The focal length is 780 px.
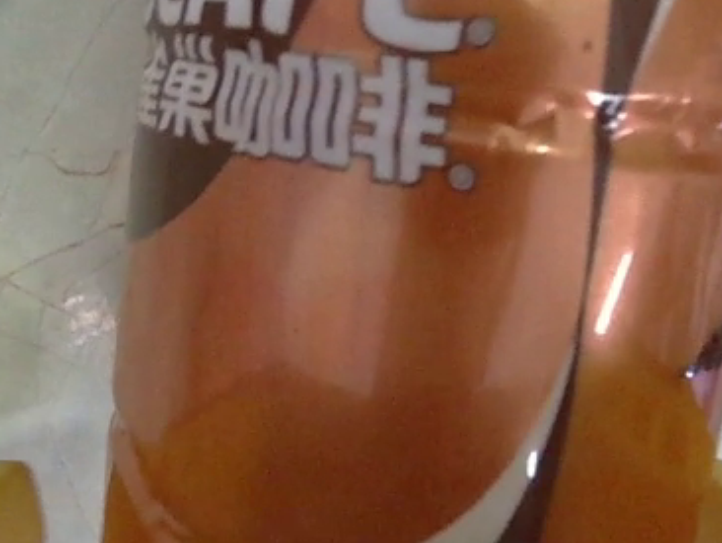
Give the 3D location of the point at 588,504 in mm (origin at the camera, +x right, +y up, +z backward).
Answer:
(16, -16, -55)

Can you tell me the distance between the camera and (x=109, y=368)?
0.107 metres

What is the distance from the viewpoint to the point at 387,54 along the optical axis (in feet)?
0.153

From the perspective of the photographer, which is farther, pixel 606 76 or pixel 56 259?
pixel 56 259

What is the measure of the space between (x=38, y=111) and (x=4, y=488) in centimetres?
4.3

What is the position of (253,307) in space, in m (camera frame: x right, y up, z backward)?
(-0.007, -0.002, -0.053)

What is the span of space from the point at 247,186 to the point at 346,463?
0.77 inches

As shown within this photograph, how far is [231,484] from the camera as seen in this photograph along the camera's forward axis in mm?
55

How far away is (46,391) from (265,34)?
2.92 inches

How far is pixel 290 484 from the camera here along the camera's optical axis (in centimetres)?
5.4

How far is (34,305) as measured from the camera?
10.0 centimetres

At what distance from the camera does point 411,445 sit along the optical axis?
5.1cm

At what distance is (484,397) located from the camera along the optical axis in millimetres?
51

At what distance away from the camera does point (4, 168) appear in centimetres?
9.2

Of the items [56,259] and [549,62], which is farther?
[56,259]

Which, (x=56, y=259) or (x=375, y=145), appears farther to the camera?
(x=56, y=259)

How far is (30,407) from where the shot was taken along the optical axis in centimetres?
10.6

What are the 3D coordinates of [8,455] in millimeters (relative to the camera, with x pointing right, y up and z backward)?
(-49, -25, -108)

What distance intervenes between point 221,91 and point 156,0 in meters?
0.013
